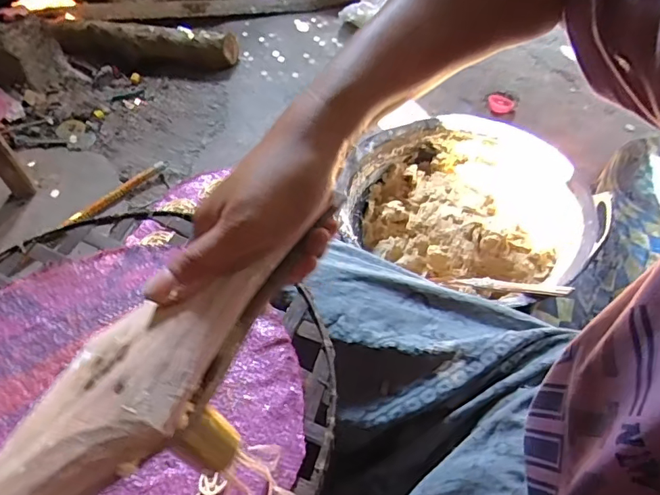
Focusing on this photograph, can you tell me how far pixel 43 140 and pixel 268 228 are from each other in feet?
3.953

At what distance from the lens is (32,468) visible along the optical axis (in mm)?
209

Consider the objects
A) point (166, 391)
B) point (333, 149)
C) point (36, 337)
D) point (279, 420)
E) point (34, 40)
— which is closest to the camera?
point (166, 391)

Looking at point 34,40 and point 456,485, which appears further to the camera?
point 34,40

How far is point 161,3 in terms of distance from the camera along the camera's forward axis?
1.505 m

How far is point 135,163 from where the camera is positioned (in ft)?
3.800

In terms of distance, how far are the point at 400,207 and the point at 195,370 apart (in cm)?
72.9

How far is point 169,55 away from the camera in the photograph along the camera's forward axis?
1.341m

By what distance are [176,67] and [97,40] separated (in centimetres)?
21.8

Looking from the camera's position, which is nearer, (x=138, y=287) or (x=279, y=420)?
(x=279, y=420)

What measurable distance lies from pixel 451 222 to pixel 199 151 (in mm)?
649

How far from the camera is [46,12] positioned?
56.75 inches

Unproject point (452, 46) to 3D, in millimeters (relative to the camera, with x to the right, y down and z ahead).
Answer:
(69, -114, 275)

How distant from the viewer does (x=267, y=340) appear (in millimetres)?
427

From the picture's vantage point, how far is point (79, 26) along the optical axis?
4.272ft

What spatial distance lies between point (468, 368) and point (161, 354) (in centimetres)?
31.2

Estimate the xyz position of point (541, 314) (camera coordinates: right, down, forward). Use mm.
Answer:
(368, 117, 846)

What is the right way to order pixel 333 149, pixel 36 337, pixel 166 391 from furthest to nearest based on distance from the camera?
1. pixel 36 337
2. pixel 333 149
3. pixel 166 391

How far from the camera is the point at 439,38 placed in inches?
10.67

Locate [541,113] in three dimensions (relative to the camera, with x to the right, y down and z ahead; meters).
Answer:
(0.548, -0.347, 1.256)

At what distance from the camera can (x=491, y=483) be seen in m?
0.385

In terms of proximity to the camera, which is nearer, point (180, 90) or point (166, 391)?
point (166, 391)

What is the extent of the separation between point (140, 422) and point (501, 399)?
1.090ft
